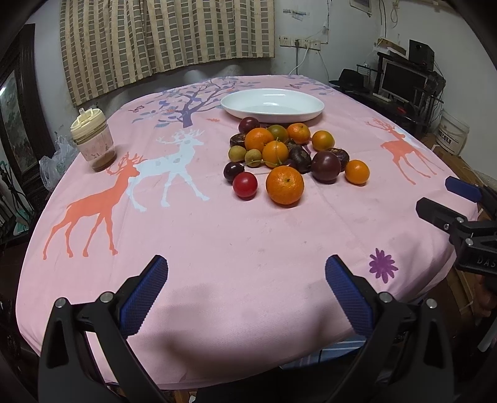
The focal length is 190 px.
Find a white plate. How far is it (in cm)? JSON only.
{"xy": [271, 105], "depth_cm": 46.5}
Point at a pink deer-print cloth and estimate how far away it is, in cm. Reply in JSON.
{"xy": [245, 303], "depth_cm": 14.1}
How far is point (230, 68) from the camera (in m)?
1.053
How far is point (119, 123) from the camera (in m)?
0.481
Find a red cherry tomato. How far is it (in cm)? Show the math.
Location: (244, 182)
Edge pixels: (242, 172), (248, 197)
Apparent size = sqrt((248 - 242)**2 + (197 - 172)**2) = 26 px
Physical size ~ 3.1 cm
Depth = focal length * physical size / apparent size = 190 * 3.1 / 26 = 22.7 cm
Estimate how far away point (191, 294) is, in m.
0.148
